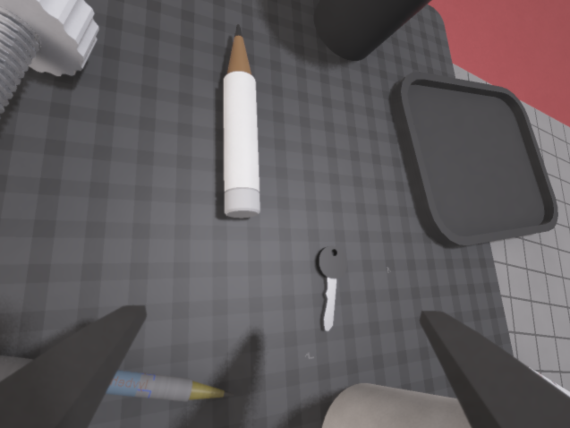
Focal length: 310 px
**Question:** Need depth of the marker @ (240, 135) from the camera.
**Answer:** 15.2cm

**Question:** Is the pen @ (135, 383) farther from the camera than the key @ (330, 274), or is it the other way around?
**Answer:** the key

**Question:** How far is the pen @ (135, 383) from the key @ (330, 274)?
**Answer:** 10.2cm

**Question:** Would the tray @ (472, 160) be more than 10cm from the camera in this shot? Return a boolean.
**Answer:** true

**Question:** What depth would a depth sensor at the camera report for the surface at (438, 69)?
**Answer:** 26.5cm

